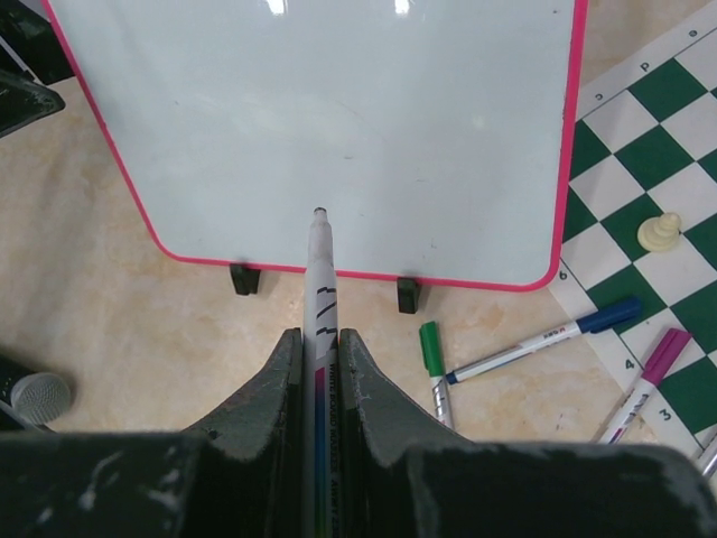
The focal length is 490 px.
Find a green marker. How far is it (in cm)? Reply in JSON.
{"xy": [436, 359], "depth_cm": 36.8}
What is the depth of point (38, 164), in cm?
60.0
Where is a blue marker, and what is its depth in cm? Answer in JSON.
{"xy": [546, 337], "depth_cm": 34.3}
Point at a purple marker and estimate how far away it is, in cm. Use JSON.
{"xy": [648, 381], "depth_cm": 31.5}
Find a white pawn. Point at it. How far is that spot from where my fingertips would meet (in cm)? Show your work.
Where the fingertips would meet: pixel (325, 339), depth ≈ 14.9 cm
White pawn: pixel (661, 232), depth ≈ 31.0 cm
Ahead = object depth - fingertip depth = 31.0 - 14.9 = 16.1 cm
Right of the fingertips ≈ 21.3 cm
Down from the fingertips ≈ -4.6 cm
Total distance = √(ahead² + right² + down²) = √(16.1² + 21.3² + (-4.6)²) = 27.1 cm
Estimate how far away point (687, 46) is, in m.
0.352
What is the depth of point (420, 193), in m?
0.329
